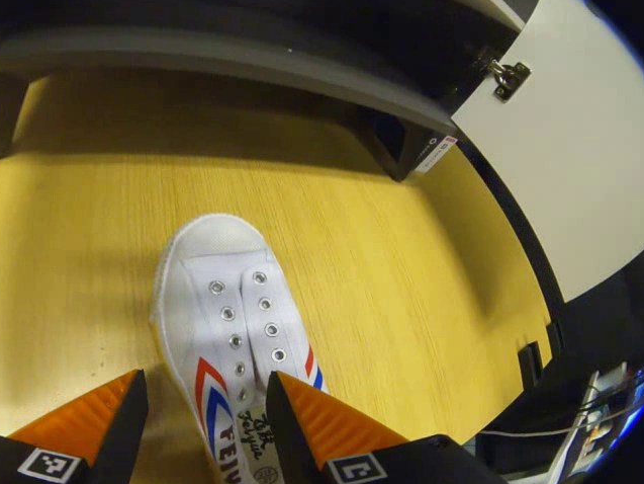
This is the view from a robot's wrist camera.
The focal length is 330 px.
is the spot at (320,89) more distant from the lens than the spot at (86,74)
Answer:
no
Is the spot at (296,223) further away from the camera than the spot at (345,199)?
Answer:
no
How far away from the viewer does the spot at (390,174) sit? Tell me briefly.
Answer:
From the viewpoint of this photo, the spot at (390,174) is 16.3 inches away.
